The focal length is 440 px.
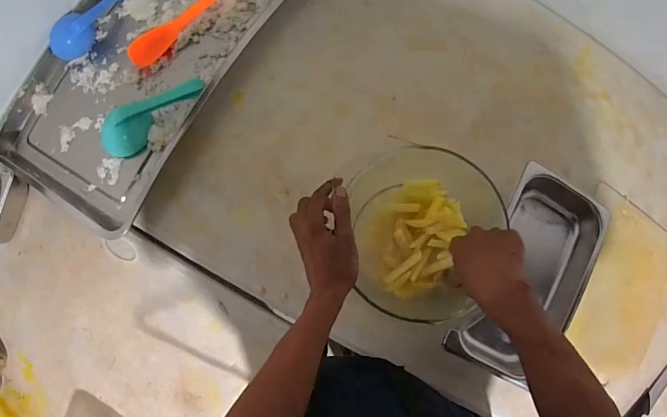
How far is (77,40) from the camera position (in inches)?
26.87

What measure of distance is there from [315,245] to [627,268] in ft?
1.87

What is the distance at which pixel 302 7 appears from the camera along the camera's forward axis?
0.74 m

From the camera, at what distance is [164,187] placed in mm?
698

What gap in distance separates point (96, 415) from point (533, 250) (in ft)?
2.73

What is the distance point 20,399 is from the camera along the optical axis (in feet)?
2.10

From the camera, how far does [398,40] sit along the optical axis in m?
0.73

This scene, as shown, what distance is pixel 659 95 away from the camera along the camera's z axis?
0.69 m

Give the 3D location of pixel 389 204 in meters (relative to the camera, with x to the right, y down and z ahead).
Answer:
(0.083, -0.006, 0.651)

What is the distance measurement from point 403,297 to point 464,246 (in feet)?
0.59

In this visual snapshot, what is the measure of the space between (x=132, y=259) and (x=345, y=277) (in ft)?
1.26

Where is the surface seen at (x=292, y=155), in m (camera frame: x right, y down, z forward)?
(-0.067, -0.086, 0.700)

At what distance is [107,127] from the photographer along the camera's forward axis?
0.68m

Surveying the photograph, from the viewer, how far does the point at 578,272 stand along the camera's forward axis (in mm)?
637

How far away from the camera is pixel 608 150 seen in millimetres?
691

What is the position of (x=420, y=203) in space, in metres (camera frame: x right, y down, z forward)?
(0.129, -0.008, 0.643)

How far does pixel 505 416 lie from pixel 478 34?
26.51 inches
